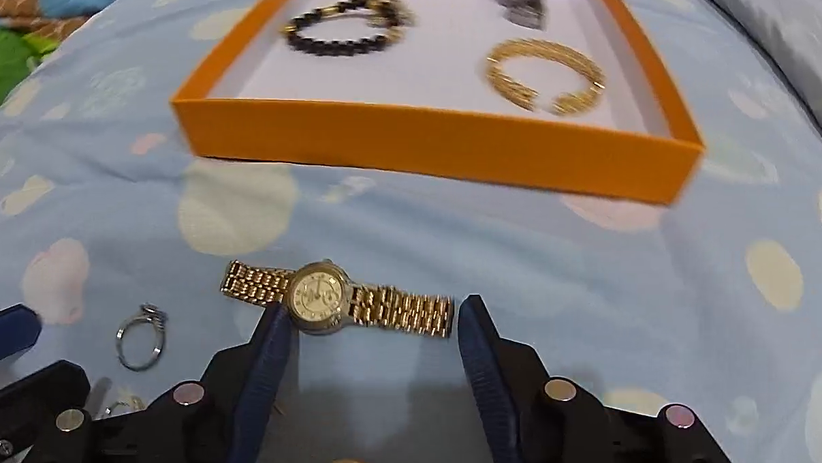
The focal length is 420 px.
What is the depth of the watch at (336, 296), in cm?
13.1
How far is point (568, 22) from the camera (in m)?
0.234
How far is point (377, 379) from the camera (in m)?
0.114
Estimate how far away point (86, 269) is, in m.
0.146
